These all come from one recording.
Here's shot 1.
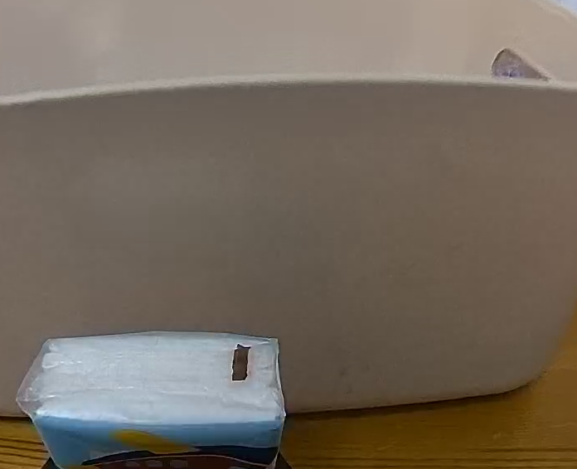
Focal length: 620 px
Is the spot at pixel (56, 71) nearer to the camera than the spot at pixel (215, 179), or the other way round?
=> spot at pixel (215, 179)
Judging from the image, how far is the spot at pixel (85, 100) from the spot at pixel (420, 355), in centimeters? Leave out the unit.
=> 11.6
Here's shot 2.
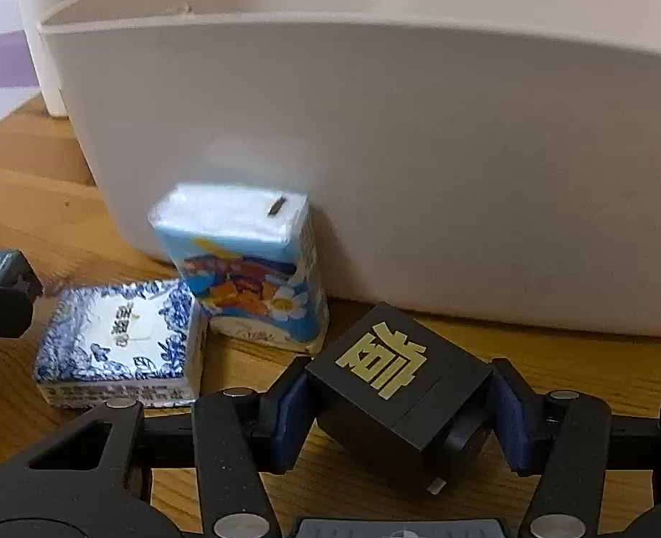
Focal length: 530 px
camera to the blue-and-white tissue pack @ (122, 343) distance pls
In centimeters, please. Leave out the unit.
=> 18.0
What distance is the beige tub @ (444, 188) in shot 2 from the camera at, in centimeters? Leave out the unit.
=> 14.9
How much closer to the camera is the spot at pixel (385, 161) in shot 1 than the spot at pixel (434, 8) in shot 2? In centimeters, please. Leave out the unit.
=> 16.3
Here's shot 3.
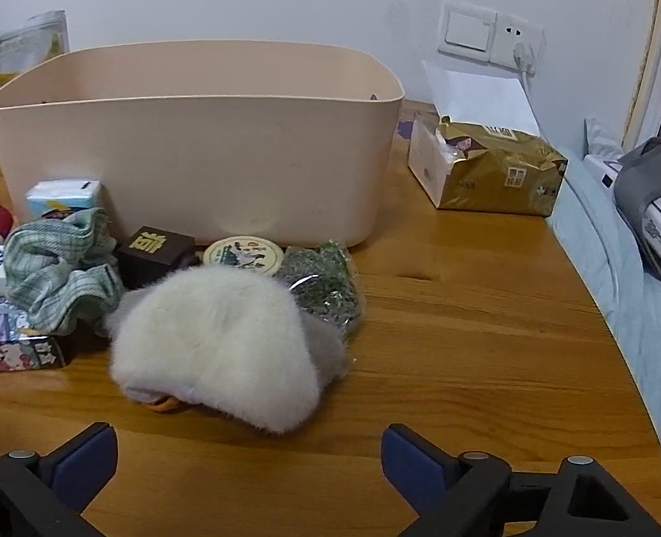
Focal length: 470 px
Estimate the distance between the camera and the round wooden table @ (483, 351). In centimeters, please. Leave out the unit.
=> 28.6
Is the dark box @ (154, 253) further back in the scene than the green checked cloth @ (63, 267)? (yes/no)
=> Yes.
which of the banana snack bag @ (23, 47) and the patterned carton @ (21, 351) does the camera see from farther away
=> banana snack bag
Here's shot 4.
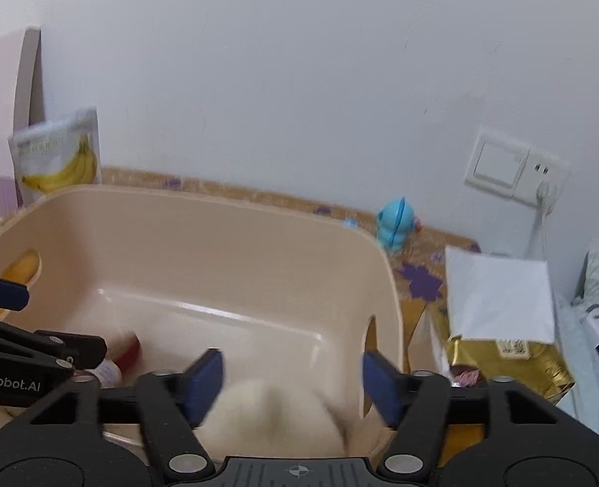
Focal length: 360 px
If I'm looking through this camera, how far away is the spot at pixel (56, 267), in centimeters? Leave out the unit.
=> 29.1
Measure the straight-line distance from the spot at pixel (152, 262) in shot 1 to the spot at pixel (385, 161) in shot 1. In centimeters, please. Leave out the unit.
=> 5.7
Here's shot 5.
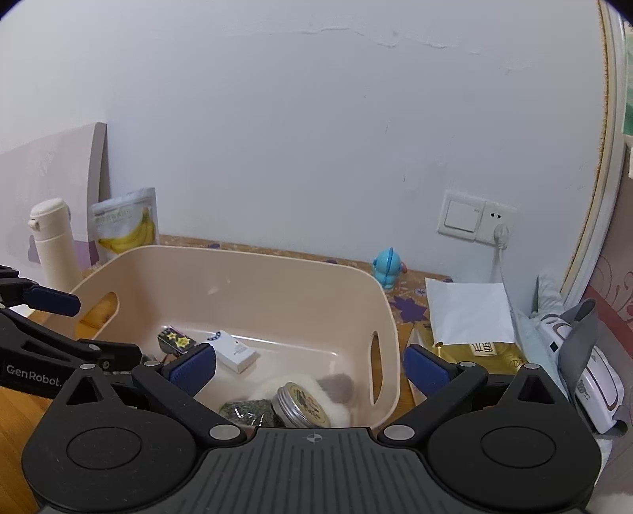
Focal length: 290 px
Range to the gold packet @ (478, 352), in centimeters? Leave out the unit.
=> 27.7
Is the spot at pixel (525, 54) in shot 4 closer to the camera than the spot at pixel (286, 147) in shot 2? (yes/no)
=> No.
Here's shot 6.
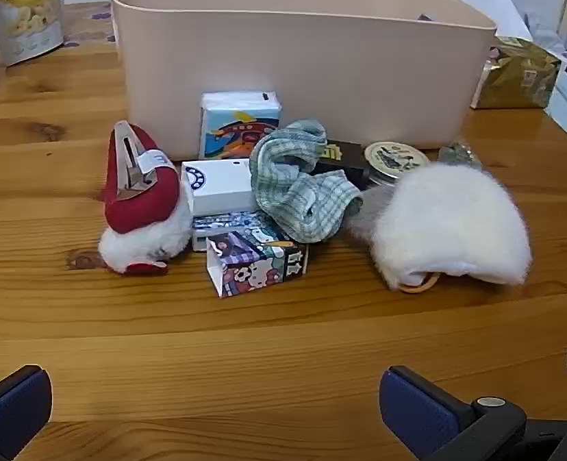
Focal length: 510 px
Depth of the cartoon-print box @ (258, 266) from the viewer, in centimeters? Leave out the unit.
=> 26.8
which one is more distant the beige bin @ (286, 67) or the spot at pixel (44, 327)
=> beige bin @ (286, 67)
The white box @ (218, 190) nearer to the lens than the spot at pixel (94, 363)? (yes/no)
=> No.
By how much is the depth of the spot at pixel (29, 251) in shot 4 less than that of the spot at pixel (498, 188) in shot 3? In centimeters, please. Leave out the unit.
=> 16.3
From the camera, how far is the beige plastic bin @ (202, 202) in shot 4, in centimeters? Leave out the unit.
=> 29.3
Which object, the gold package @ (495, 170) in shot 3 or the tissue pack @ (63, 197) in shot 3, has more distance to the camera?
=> gold package
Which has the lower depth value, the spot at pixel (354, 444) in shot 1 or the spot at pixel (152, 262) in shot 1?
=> spot at pixel (152, 262) in shot 1
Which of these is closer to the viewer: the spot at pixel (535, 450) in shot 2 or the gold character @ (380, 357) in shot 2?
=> spot at pixel (535, 450) in shot 2
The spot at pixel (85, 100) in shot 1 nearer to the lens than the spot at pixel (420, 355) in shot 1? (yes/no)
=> Yes.
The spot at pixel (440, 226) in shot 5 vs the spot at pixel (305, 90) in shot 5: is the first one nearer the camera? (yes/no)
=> No.
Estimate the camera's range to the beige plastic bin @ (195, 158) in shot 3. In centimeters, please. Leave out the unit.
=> 27.6
